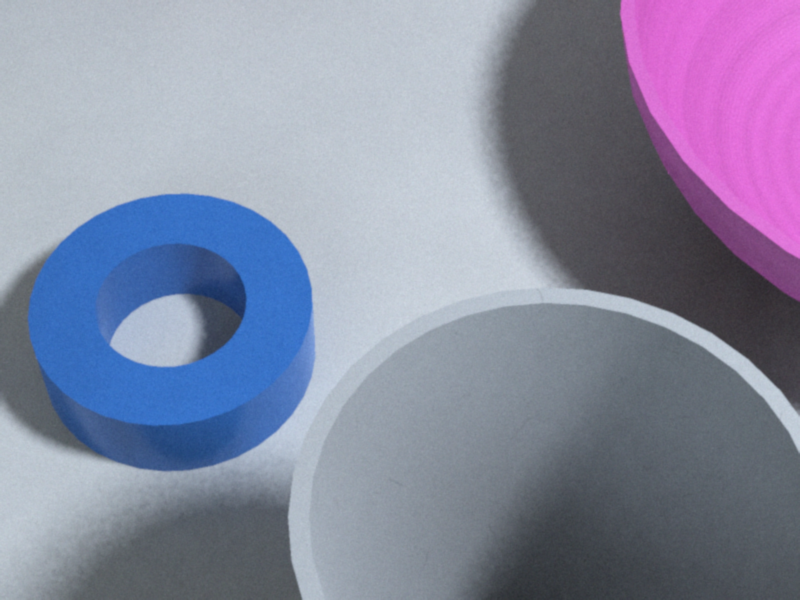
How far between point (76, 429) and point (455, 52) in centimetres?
14.2

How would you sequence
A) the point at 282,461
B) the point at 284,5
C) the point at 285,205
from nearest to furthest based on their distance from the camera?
the point at 282,461
the point at 285,205
the point at 284,5

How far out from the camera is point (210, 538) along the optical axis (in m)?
0.324

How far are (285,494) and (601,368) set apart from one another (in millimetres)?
96

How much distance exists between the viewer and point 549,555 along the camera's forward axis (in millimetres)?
300

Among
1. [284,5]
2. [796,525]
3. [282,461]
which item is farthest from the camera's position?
[284,5]

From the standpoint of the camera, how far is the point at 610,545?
291 millimetres

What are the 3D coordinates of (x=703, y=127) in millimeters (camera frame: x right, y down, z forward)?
(72, -41, 372)

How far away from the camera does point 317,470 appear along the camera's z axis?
23.3 centimetres

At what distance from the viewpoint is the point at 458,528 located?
0.290 metres

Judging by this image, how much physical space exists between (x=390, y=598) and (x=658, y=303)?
11.0 centimetres

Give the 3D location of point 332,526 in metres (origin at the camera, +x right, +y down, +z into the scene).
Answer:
(-0.010, 0.035, 0.245)

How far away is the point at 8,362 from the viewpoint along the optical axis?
349 millimetres

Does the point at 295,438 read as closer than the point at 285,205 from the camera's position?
Yes

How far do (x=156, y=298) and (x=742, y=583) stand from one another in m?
0.158

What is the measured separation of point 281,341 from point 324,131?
0.255 ft

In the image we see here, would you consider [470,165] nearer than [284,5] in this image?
Yes

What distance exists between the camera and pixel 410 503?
0.274 meters

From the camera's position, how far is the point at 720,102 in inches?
14.98

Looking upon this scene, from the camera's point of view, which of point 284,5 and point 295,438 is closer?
point 295,438

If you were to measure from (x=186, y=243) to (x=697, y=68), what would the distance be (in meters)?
0.130

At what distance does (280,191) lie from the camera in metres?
0.378

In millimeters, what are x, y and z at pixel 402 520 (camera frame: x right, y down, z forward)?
(0, 38, 275)
